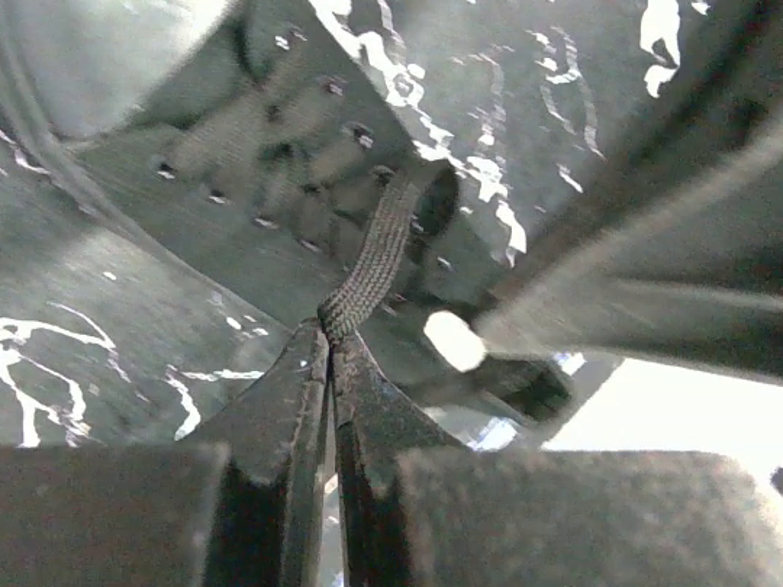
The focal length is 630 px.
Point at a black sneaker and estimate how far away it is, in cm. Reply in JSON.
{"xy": [197, 113], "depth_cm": 16.1}
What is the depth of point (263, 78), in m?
0.165
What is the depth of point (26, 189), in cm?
18.8
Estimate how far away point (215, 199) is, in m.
0.175
